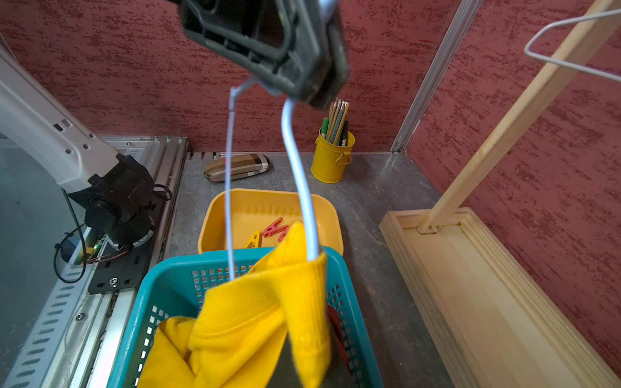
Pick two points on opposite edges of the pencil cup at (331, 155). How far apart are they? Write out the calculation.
True span ≈ 9.6 cm
Edge pixels: (314, 153), (351, 159)
Apparent span = sqrt((351 - 314)^2 + (159 - 153)^2) = 37 px
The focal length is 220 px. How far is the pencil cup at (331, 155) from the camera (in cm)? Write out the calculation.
Depth = focal length * true span / apparent span = 220 * 9.6 / 37 = 57.1 cm
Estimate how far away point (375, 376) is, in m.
0.236
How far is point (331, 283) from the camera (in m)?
0.331
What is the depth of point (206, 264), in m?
0.292
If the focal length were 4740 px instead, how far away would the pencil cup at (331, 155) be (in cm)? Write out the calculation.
Depth = focal length * true span / apparent span = 4740 * 9.6 / 37 = 1229.8 cm
